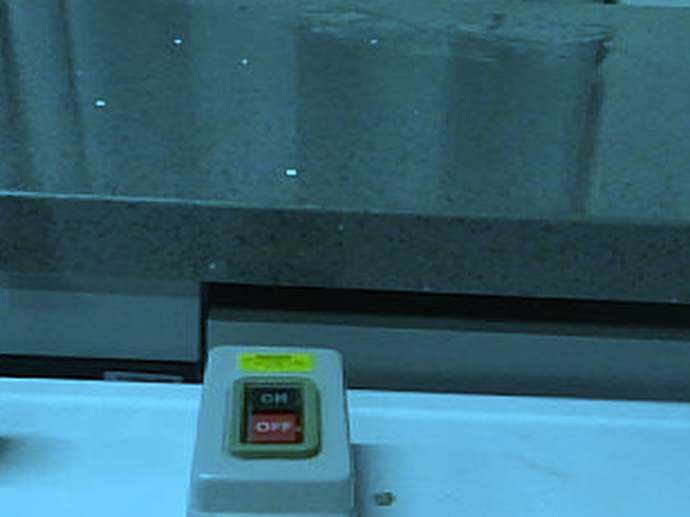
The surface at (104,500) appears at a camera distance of 44.1 centimetres.
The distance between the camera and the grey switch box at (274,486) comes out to 37.6 centimetres.
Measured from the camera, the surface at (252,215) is 49.8 centimetres away.
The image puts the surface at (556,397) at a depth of 55.2 centimetres.
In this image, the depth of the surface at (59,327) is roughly 53.2 centimetres.
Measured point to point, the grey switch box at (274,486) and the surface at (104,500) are 10.1 centimetres apart.
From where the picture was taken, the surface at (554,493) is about 46.7 centimetres away.
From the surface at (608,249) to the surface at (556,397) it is 8.7 centimetres.
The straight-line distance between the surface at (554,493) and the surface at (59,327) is 24.6 centimetres.
